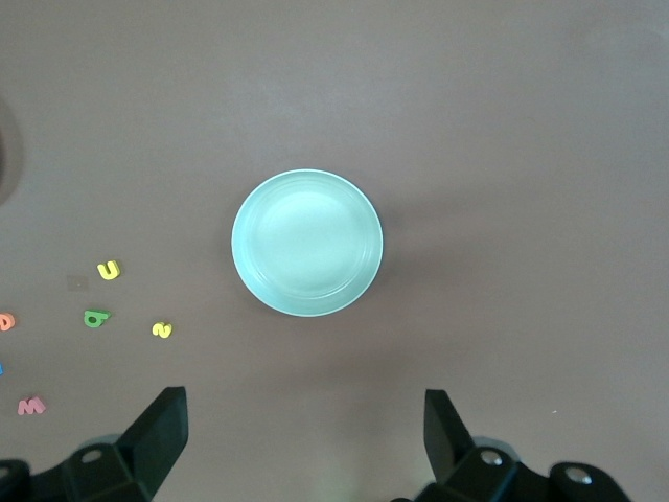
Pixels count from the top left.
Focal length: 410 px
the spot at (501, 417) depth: 63 cm
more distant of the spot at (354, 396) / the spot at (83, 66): The spot at (354, 396)
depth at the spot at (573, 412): 63 cm
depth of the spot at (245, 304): 58 cm
